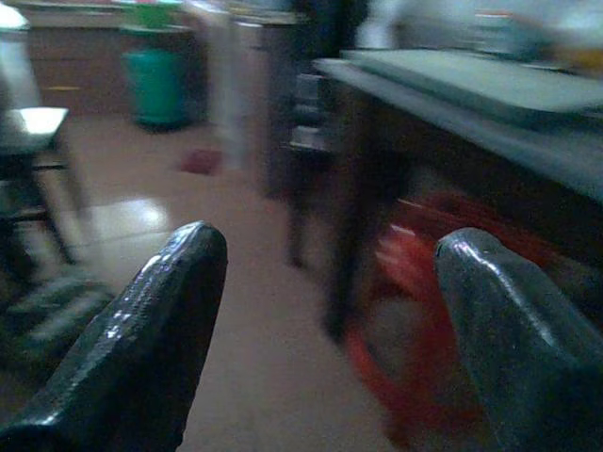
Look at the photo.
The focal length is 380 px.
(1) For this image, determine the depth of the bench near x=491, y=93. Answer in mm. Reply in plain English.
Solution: Its depth is about 435 mm.
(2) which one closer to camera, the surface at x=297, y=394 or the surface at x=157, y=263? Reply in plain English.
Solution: I'd say the surface at x=157, y=263.
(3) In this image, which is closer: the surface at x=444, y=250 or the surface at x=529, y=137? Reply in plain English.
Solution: The surface at x=444, y=250 is nearer the lens.
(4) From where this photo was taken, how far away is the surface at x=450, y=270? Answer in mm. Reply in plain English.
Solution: The surface at x=450, y=270 sits about 93 mm away.
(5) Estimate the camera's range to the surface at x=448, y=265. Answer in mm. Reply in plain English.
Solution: It's 95 mm away.
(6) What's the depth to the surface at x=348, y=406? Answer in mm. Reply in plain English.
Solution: Close to 847 mm.
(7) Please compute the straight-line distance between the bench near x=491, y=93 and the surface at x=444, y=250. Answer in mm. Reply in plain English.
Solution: Best guess: 411 mm.
